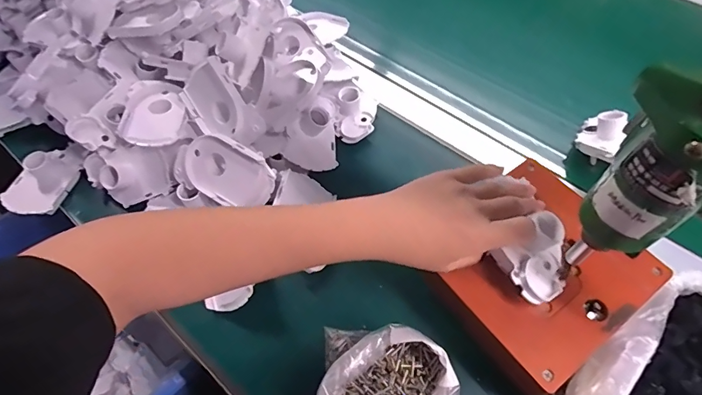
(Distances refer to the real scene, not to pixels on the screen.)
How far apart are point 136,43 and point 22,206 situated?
0.225 meters

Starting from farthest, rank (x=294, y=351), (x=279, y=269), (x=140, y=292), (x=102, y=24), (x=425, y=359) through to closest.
(x=102, y=24) > (x=294, y=351) > (x=425, y=359) > (x=279, y=269) > (x=140, y=292)

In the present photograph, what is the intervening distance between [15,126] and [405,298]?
0.510m

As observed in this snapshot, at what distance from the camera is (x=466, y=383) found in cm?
37.1

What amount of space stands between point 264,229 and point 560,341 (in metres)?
0.239

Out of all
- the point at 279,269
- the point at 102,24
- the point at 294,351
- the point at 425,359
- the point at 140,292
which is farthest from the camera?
the point at 102,24

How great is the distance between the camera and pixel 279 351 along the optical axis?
39.9 cm

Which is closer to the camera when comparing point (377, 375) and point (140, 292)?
point (140, 292)

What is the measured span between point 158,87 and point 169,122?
0.056 metres

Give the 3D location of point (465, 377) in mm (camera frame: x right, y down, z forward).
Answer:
(101, 159, 373)

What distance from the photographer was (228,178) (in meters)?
0.435

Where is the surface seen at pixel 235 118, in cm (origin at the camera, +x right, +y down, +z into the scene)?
(-11.8, -8.0, 43.0)

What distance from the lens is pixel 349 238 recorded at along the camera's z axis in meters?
0.316

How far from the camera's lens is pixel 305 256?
12.39 inches

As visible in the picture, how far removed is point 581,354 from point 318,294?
22.8cm

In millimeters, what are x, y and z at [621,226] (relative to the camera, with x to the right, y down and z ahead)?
(150, 16, 233)

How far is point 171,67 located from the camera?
0.476 m

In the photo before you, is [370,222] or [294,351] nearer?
[370,222]

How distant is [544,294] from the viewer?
1.050 feet

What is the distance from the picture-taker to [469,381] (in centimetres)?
37.1

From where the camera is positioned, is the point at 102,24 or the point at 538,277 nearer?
the point at 538,277

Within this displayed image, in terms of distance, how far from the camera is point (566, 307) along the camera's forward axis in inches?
13.12

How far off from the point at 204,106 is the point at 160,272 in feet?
0.743
